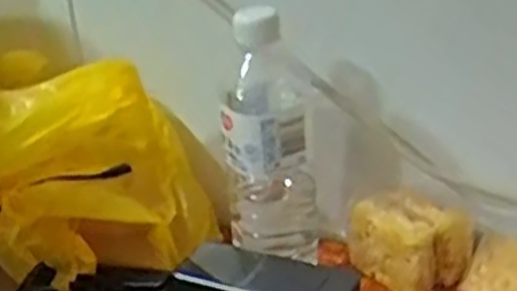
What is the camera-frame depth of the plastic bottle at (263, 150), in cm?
61.1
